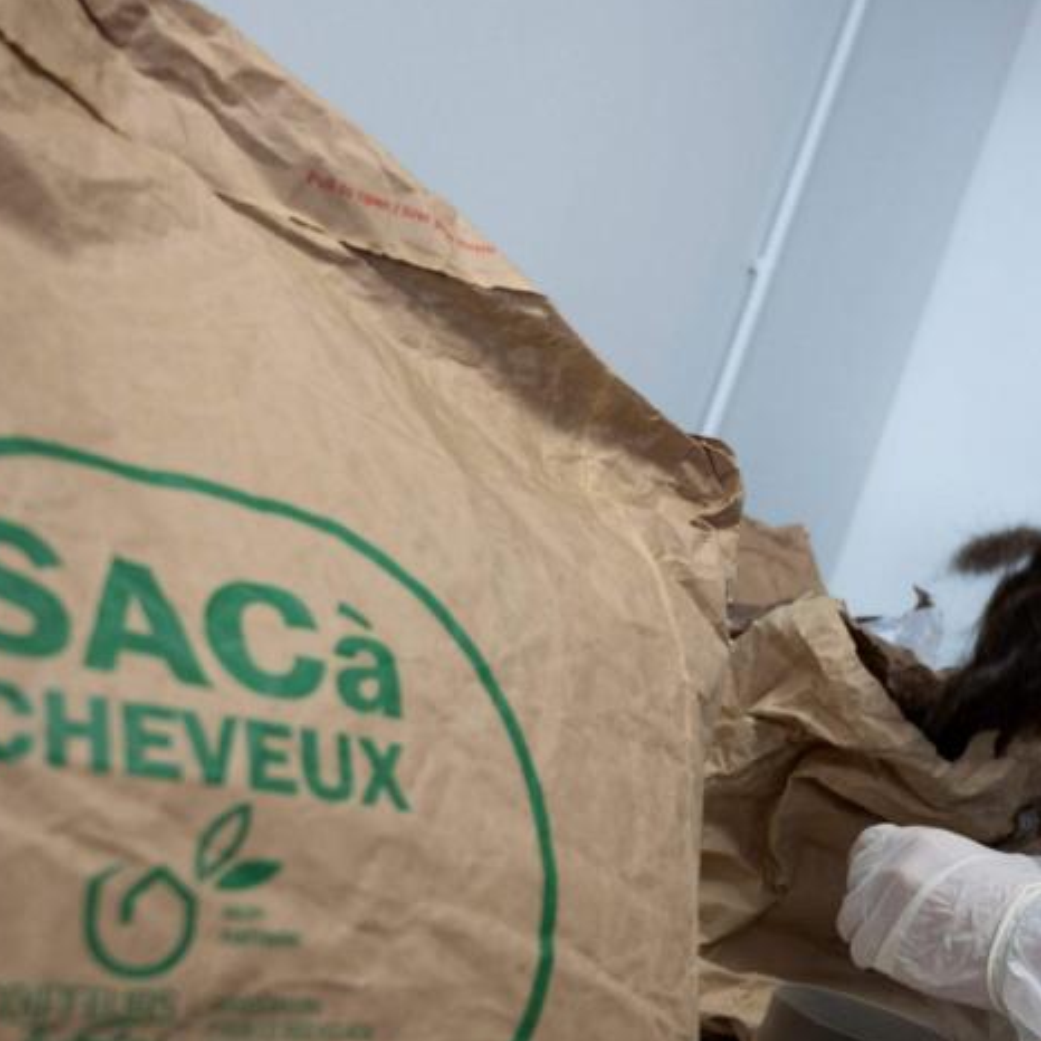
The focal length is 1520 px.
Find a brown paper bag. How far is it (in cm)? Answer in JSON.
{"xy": [825, 798], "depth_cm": 97.4}
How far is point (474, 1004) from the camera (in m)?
0.48
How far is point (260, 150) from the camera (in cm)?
53.7
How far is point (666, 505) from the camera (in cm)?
64.0
